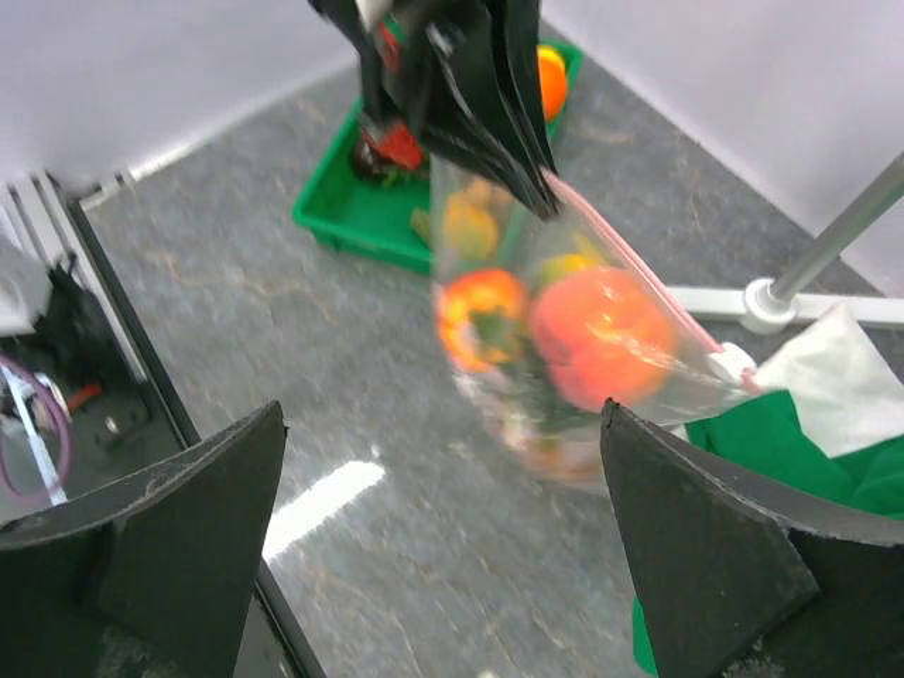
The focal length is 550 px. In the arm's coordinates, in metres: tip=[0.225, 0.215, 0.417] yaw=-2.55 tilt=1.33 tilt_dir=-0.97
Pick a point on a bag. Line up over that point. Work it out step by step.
Bag: pixel (557, 324)
Going straight down, the gripper lands at: (459, 560)
Error right in the image ≈ 0.058 m
Error up in the image ≈ 0.096 m
Image right, in the arm's axes = (cos(yaw), sin(yaw)) = (cos(-2.55), sin(-2.55)) = (-0.830, -0.558)
Image up, in the arm's axes = (-sin(yaw), cos(yaw)) = (0.558, -0.830)
Move = error right · image right + error up · image up = 0.058 · (-0.830, -0.558) + 0.096 · (0.558, -0.830) = (0.005, -0.112) m
Target = tip + move = (0.225, 0.215) + (0.005, -0.112) = (0.230, 0.103) m
Length of the move = √(0.005² + (-0.112)²) = 0.112 m
Lined up before moving (within 0.02 m)? 0.112 ≥ 0.02, so no
